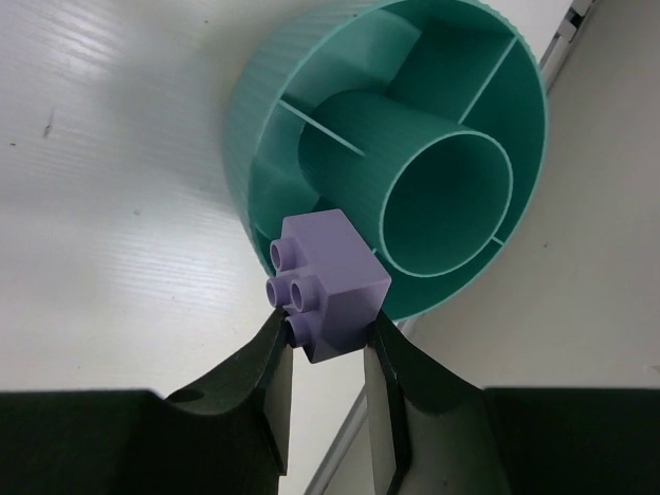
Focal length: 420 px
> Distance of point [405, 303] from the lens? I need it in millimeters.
approximately 227mm
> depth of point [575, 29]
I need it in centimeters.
approximately 31.4cm
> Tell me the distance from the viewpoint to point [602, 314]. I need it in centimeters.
approximately 29.1cm
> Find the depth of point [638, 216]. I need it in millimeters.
approximately 283mm
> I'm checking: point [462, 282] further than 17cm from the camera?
yes
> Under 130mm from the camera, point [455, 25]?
no
